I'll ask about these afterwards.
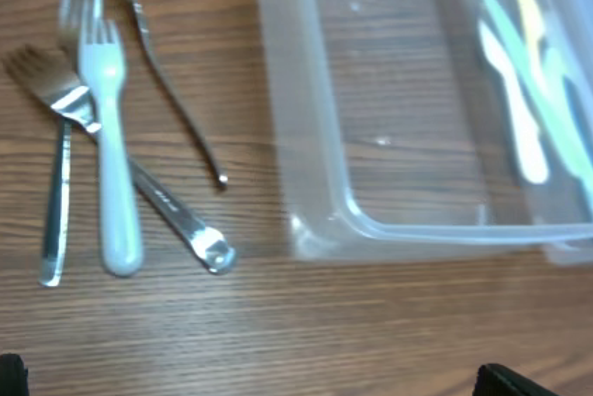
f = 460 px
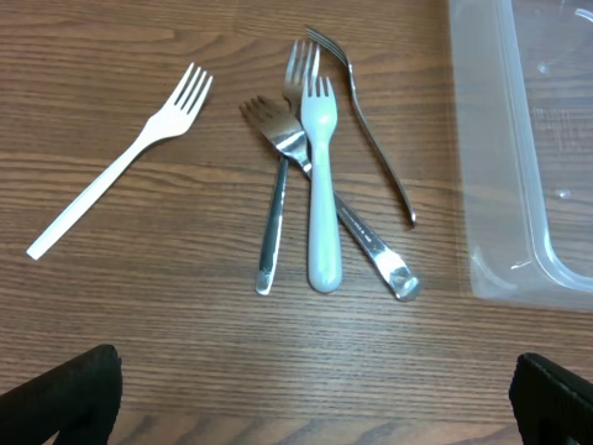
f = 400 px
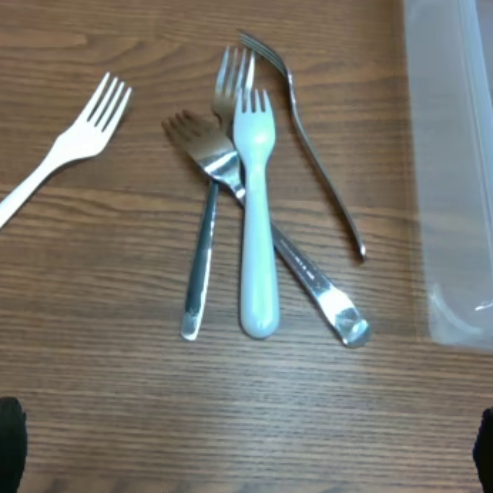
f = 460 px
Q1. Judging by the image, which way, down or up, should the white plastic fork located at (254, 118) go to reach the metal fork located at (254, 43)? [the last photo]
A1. up

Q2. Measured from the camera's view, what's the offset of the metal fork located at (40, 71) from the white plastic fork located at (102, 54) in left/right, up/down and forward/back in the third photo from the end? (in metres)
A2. 0.036 meters left / 0.010 meters down / 0.002 meters back

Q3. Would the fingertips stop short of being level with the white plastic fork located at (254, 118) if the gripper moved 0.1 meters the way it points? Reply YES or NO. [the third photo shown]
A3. YES

